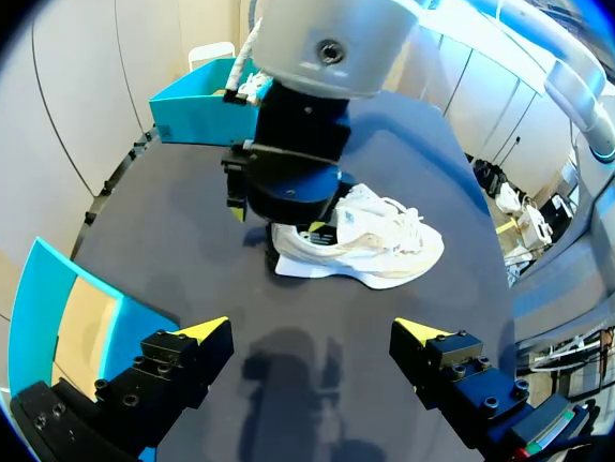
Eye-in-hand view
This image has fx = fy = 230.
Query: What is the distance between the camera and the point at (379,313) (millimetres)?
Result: 318 millimetres or so.
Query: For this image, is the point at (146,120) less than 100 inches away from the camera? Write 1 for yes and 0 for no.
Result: 1
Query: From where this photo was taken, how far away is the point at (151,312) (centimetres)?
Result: Looks like 27.1 centimetres.
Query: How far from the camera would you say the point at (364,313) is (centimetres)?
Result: Maybe 31.7 centimetres.
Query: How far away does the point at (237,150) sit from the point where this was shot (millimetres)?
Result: Roughly 209 millimetres.
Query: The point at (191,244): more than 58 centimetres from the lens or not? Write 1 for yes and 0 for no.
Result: 0
